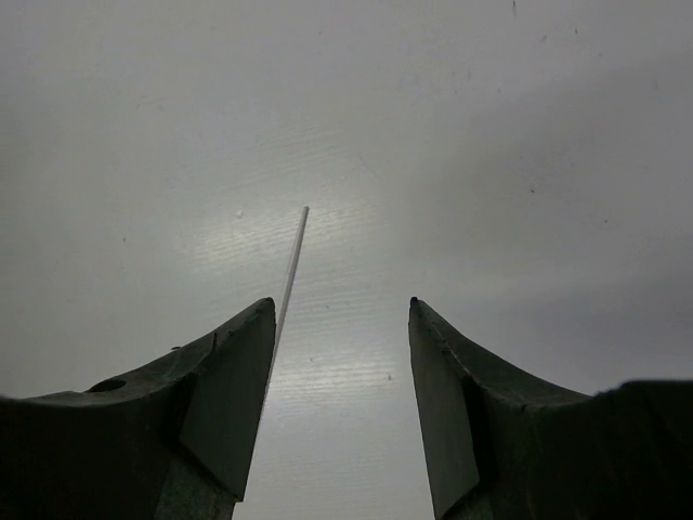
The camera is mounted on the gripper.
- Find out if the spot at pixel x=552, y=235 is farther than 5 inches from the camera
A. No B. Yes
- B
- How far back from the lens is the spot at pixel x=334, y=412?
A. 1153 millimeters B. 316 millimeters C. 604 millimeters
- B
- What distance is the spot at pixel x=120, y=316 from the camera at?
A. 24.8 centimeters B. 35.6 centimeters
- B
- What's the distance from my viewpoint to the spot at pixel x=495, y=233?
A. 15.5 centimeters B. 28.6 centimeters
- B
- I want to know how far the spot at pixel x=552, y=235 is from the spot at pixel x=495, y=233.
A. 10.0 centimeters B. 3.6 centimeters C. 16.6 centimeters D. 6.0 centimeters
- B
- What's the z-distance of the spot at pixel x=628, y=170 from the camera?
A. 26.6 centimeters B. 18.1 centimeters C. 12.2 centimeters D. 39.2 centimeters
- A
